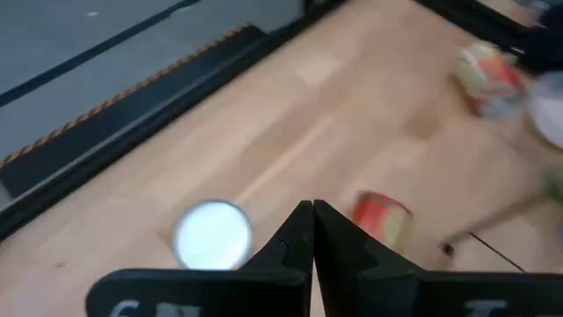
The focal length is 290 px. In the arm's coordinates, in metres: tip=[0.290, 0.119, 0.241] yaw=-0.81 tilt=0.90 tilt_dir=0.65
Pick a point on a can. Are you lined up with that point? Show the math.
Can: pixel (382, 216)
Going straight down, the gripper lands at: (264, 290)
Offset right in the image ~ 0.119 m
Offset up in the image ~ 0.067 m
Image right, in the arm's axes = (cos(yaw), sin(yaw)) = (cos(-0.81), sin(-0.81)) = (0.689, -0.724)
Image up, in the arm's axes = (-sin(yaw), cos(yaw)) = (0.724, 0.689)
Move = offset right * image right + offset up * image up = 0.119 * (0.689, -0.724) + 0.067 * (0.724, 0.689) = (0.130, -0.040) m
Goal = tip + move = (0.290, 0.119) + (0.130, -0.040) = (0.420, 0.079) m
Length of the move = sqrt(0.130**2 + (-0.040)**2) = 0.136 m
Lined up (within 0.02 m)? 0.136 >= 0.02, so no
